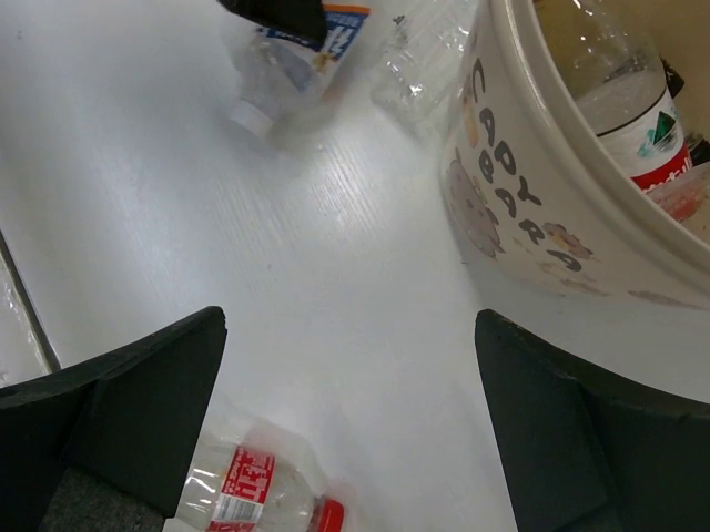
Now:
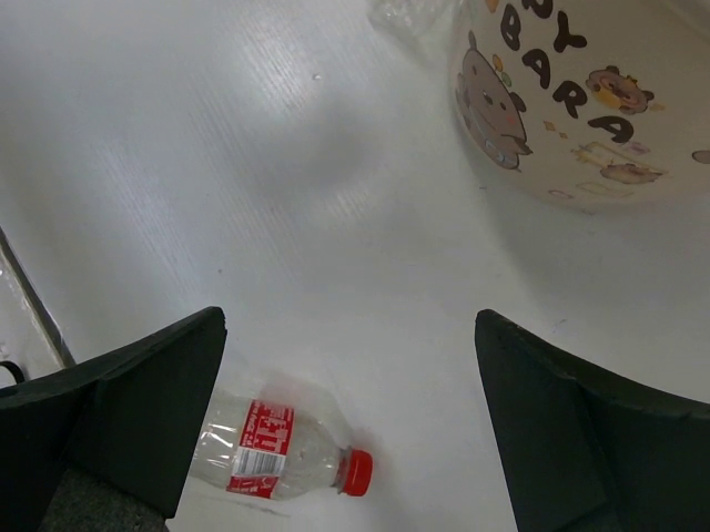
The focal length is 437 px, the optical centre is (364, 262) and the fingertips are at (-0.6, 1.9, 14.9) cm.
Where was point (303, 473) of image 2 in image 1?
[278, 521]
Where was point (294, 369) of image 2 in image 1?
[279, 414]
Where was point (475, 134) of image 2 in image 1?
[459, 220]
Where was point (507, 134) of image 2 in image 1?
[484, 233]
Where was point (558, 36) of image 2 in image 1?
[520, 190]
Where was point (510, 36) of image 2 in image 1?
[486, 171]
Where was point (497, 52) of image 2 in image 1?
[476, 176]
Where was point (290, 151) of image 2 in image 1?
[290, 214]
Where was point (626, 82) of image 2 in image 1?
[571, 238]
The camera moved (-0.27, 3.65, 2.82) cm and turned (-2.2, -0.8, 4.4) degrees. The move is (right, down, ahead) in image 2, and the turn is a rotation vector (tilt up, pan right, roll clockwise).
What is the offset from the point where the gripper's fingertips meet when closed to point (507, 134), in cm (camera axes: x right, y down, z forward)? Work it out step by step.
In image 1: (484, 233)
Lens distortion: small
Without the rotation = (484, 233) rotated by (2.2, 0.8, -4.4) degrees = (488, 207)
Shift in y = 207 - 134 = 73 px
Pixels from centre = 207 - 262 = -55 px
Depth = (focal length * move down - pixels from centre * move ahead) / shift = (437 * 3.65 - (-55) * 2.82) / 73 = (1595.05 - (-155.1)) / 73 = 1750.15 / 73 = 24.0 cm
Right of the camera = (x - centre x) * depth / focal length = (507 - 364) * 24.0 / 437 = 7.9 cm
Down from the camera = (y - centre y) * depth / focal length = (134 - 262) * 24.0 / 437 = -7.0 cm
From the fingertips = (right, down, depth) - fingertips = (7.9, -7.0, 24.0) - (-0.6, 1.9, 14.9) = (8.5, -8.9, 9.1) cm
Between the fingers? no
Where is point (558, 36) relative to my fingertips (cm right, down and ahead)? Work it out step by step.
In image 1: (520, 190)
Lens distortion: small
Without the rotation = (520, 190) rotated by (2.2, 0.8, -4.4) degrees = (521, 160)
Shift in y = 160 - 36 = 124 px
Pixels from centre = 160 - 262 = -102 px
Depth = (focal length * move down - pixels from centre * move ahead) / shift = (437 * 3.65 - (-102) * 2.82) / 124 = (1595.05 - (-287.64)) / 124 = 1882.69 / 124 = 15.2 cm
Right of the camera = (x - centre x) * depth / focal length = (558 - 364) * 15.2 / 437 = 6.7 cm
Down from the camera = (y - centre y) * depth / focal length = (36 - 262) * 15.2 / 437 = -7.9 cm
From the fingertips = (right, down, depth) - fingertips = (6.7, -7.9, 15.2) - (-0.6, 1.9, 14.9) = (7.3, -9.8, 0.3) cm
Between the fingers? no
